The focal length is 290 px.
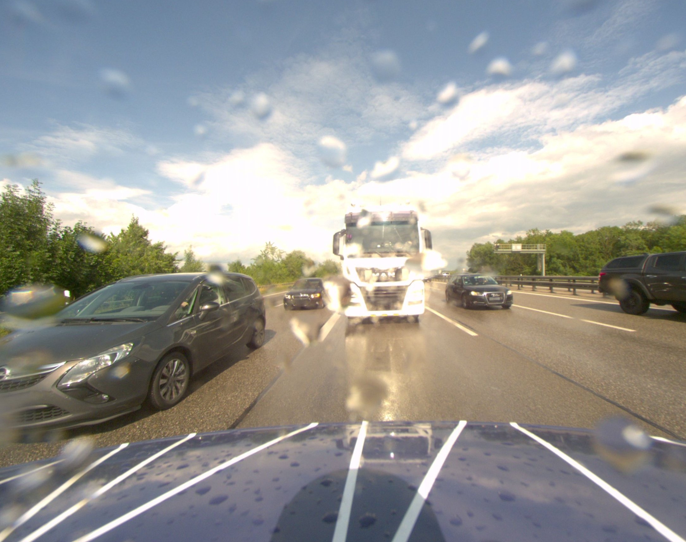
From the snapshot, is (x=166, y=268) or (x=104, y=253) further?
(x=166, y=268)

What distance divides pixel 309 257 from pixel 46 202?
6048cm

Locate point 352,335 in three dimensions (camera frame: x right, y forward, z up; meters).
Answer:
(0.32, 7.92, -1.76)

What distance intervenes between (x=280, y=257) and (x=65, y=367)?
58617 millimetres

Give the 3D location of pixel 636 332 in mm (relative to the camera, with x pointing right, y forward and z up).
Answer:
(7052, 6287, -1474)

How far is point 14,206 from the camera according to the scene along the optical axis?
14.3 metres

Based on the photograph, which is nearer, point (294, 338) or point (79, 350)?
point (79, 350)

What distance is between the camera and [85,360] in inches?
121

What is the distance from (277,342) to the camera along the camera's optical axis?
7423 mm

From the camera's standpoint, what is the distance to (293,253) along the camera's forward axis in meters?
72.7

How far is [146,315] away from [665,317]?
13.6 metres

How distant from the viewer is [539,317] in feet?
29.3

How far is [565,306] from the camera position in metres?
11.1

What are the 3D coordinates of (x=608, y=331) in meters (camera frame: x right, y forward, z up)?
(6.60, 6.57, -1.50)

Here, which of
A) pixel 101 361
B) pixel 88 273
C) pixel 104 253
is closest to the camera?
pixel 101 361

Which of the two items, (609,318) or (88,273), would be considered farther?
(88,273)

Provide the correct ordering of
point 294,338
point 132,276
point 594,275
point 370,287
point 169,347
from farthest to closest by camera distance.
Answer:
1. point 132,276
2. point 594,275
3. point 370,287
4. point 294,338
5. point 169,347

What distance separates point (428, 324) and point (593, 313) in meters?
5.83

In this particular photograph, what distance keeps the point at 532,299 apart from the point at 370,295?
10.5 meters

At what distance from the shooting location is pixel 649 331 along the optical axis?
20.9ft

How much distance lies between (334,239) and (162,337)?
223 inches

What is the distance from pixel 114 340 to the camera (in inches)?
134

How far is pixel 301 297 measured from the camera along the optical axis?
12.8 metres
